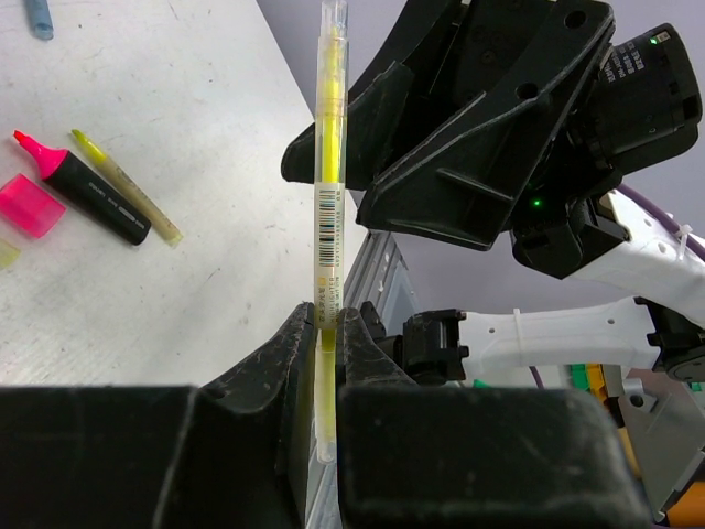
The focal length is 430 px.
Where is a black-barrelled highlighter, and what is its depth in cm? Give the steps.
Location: (62, 171)
Edge pixels: (69, 200), (91, 170)
Size in pixels = √((91 - 69)² + (200 - 170)²) = 37 px
Physical size ≈ 2.5 cm
Distance = focal length × physical size / size in pixels = 430 × 2.5 / 37 = 29.1 cm
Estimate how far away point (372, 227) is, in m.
0.141
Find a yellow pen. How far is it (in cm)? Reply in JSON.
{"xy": [116, 176], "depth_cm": 30.9}
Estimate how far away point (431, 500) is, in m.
0.029
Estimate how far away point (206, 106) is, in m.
0.430
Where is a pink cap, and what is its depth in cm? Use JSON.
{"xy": [28, 206], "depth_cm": 24.8}
